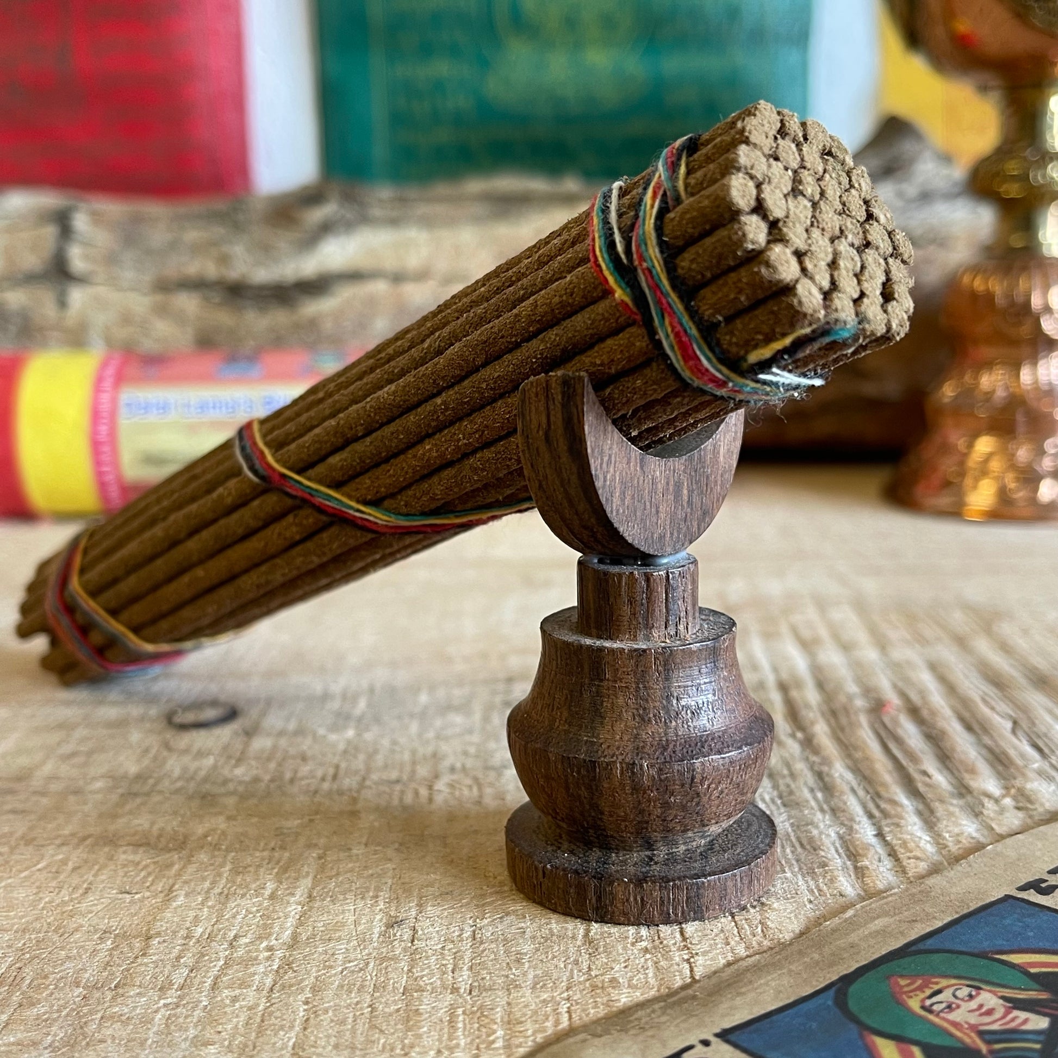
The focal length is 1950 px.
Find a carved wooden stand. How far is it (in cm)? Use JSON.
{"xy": [634, 683], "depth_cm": 20.5}
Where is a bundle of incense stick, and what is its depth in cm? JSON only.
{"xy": [469, 375], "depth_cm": 21.3}
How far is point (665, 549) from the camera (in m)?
0.210
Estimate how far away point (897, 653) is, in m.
0.293
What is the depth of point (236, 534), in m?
0.248
